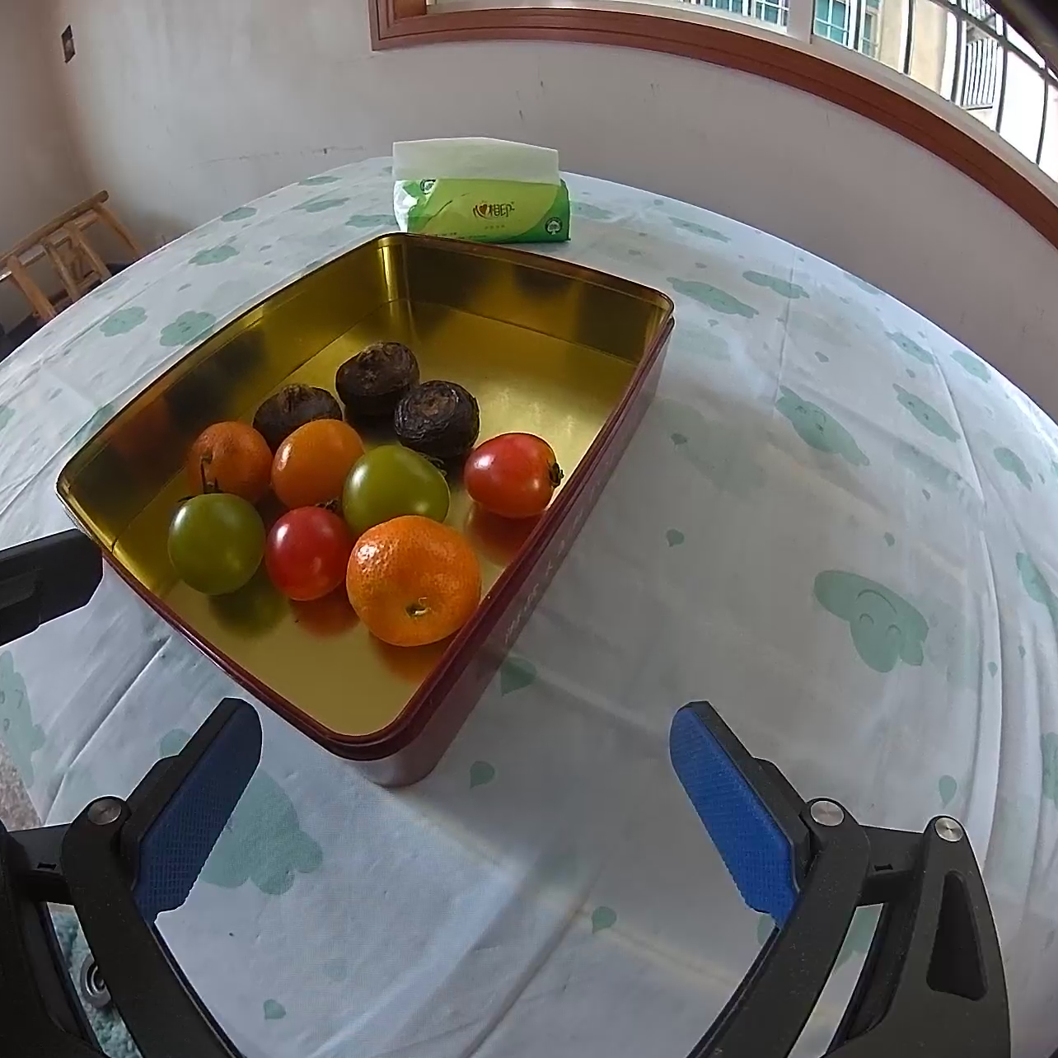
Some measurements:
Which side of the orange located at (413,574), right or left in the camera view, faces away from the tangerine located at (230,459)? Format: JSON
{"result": "right"}
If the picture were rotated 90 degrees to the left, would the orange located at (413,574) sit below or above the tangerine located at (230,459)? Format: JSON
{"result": "above"}
